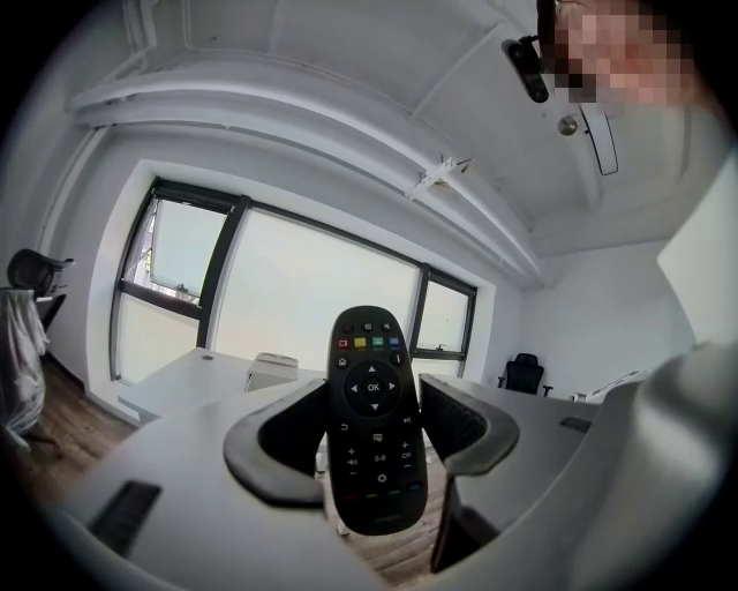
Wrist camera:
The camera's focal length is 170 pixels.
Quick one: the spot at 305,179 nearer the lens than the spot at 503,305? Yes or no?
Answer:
Yes
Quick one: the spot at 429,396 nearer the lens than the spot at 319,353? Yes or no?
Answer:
Yes
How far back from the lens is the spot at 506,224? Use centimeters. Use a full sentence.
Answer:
The range from the camera to the spot at 506,224 is 108.1 centimetres.
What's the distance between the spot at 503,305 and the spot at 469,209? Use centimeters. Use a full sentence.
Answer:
A straight line from the spot at 503,305 to the spot at 469,209 would be 141.6 centimetres long.
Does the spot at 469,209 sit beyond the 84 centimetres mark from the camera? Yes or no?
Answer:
Yes
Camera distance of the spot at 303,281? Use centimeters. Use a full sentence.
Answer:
The depth at the spot at 303,281 is 127.0 centimetres.
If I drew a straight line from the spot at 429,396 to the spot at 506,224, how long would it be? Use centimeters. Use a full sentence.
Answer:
The segment joining the spot at 429,396 and the spot at 506,224 has a length of 152.8 centimetres.
